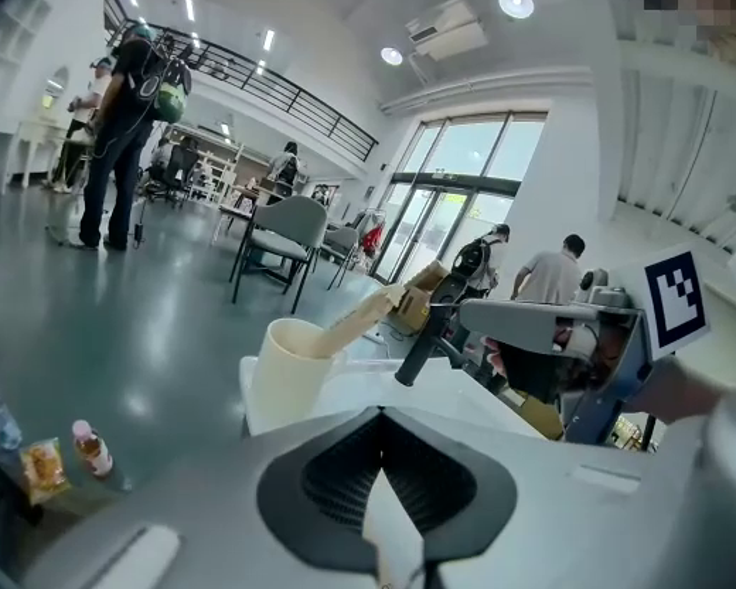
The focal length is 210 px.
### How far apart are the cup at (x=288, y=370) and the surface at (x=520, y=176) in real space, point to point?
4.23m

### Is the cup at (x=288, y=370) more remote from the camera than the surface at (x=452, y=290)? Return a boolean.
false

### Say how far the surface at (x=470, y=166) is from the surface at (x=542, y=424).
4.39m

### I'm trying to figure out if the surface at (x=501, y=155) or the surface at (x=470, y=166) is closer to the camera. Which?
the surface at (x=501, y=155)

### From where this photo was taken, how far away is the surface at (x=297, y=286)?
2.14m

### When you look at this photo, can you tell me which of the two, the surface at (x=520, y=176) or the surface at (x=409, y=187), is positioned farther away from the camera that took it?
the surface at (x=409, y=187)

